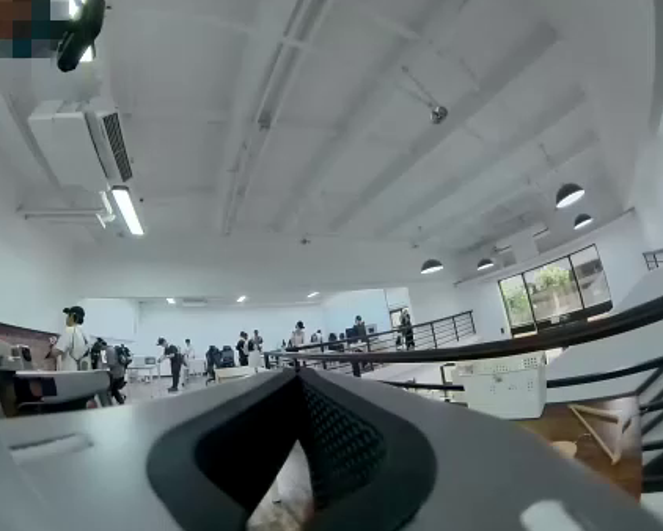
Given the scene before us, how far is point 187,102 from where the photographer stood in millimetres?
1883

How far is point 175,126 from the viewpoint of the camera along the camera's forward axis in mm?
2074

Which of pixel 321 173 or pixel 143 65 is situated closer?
pixel 143 65

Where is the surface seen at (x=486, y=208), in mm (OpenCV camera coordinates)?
(3828, -1352, 5284)

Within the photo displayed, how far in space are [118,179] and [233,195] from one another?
169.3cm

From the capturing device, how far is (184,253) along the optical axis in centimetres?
407.2

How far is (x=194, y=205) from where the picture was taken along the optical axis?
11.459 feet

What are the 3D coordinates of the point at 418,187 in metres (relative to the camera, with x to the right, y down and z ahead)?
(1.820, -1.579, 4.650)

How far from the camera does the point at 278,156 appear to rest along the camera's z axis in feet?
10.277

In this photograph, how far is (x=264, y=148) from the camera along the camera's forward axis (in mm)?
2543

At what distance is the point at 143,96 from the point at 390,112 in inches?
115.56

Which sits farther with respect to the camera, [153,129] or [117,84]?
[153,129]

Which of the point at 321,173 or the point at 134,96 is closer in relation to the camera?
the point at 134,96

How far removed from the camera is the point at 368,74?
2164 mm

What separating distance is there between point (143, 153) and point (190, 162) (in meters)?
0.633

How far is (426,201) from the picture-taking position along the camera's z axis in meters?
5.071

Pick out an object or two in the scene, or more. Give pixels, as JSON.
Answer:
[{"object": "hanger", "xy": [611, 420]}, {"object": "container", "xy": [505, 385]}]

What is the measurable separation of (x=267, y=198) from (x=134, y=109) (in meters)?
2.598
